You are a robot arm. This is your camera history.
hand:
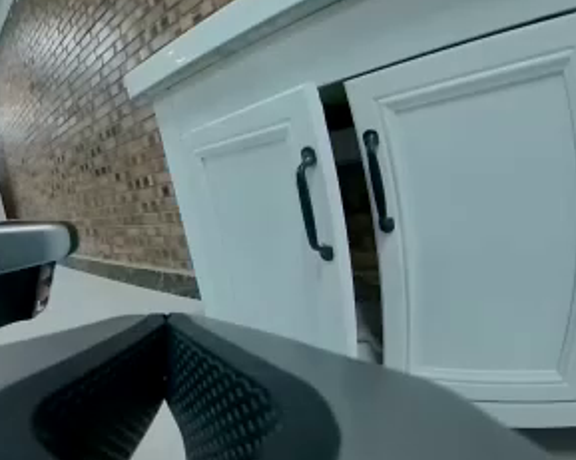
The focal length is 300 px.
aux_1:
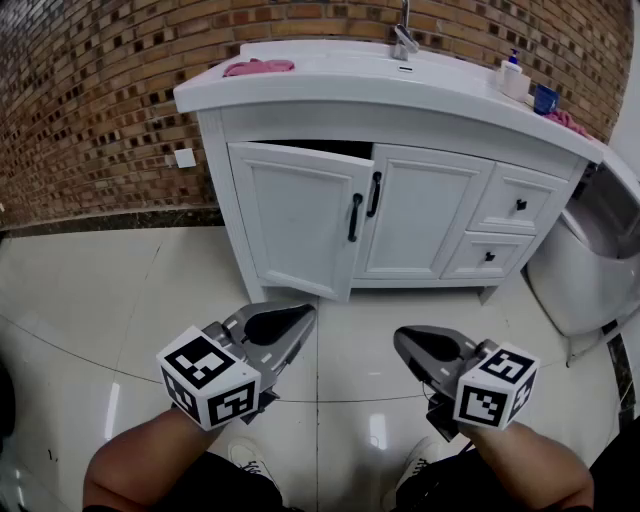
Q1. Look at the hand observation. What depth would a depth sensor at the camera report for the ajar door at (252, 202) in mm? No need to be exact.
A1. approximately 476 millimeters

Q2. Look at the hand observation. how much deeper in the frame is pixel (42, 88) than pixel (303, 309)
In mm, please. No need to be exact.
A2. approximately 953 millimeters

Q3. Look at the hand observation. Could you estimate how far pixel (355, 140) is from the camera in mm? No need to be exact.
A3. approximately 392 millimeters

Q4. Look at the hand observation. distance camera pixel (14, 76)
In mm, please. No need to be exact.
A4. approximately 1631 millimeters

